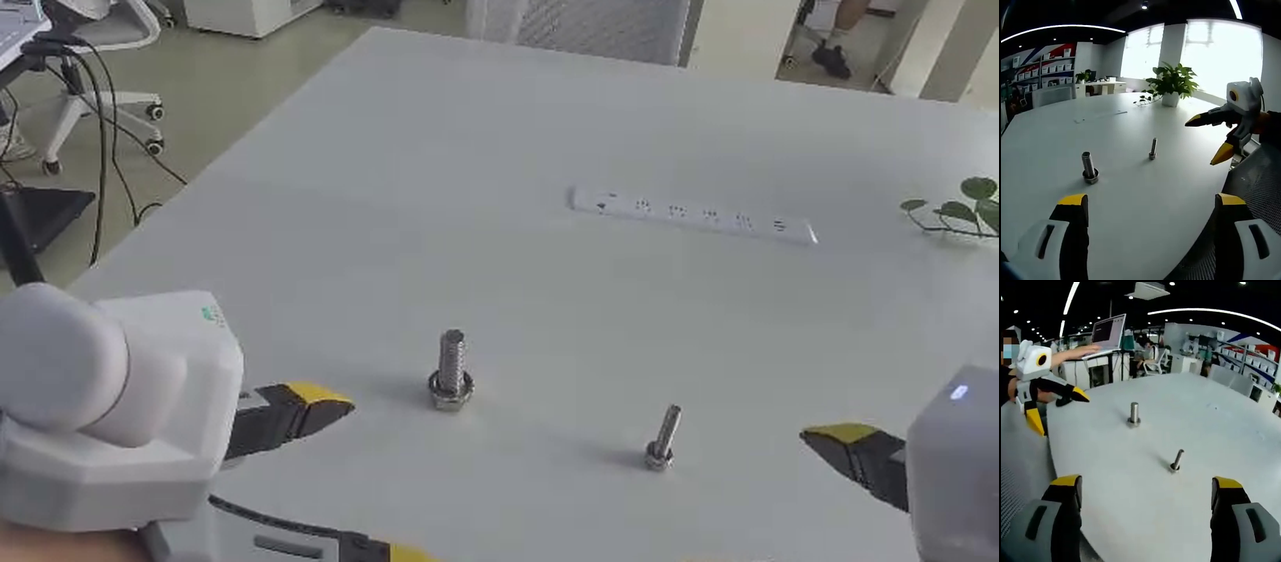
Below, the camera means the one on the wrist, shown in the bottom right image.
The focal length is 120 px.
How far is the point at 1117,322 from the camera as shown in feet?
1.993

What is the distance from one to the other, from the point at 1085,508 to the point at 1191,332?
4633 mm

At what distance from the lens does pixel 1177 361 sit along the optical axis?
2729mm

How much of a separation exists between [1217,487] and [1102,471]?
0.204 metres

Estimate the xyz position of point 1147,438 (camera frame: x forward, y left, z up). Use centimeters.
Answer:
(30.1, -1.5, -3.9)

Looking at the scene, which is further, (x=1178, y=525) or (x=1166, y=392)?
(x=1166, y=392)

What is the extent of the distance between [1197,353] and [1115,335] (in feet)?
11.664

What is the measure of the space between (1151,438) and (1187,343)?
4.232 meters

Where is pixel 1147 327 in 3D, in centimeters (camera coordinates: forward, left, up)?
(356.9, -23.8, 348.5)

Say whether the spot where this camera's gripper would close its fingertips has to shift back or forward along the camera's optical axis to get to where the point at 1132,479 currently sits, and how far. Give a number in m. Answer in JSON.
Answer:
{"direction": "forward", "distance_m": 0.083}

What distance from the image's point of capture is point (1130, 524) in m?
0.137

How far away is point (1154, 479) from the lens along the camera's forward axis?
0.208m

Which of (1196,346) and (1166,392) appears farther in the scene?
(1196,346)

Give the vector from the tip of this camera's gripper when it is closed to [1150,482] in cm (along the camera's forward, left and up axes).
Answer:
(7.8, -1.1, -4.4)

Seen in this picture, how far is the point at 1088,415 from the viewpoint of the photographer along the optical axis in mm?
372

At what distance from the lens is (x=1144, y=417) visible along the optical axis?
375 mm

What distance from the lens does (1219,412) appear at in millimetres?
439

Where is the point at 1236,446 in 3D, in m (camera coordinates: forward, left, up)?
(0.278, -0.279, -0.071)

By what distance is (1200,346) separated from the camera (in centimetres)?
306.6

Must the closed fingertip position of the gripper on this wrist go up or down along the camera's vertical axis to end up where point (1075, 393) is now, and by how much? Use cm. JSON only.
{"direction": "up", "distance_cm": 12.7}

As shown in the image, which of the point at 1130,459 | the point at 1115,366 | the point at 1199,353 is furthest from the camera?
the point at 1199,353

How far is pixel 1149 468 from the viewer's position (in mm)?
227

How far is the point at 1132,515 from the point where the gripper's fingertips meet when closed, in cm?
8.6

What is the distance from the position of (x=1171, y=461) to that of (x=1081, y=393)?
0.791 ft

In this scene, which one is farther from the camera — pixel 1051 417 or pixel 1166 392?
pixel 1166 392

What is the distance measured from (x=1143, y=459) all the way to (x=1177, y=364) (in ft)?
10.050

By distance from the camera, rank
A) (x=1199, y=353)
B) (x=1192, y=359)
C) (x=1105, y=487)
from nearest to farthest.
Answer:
(x=1105, y=487), (x=1192, y=359), (x=1199, y=353)
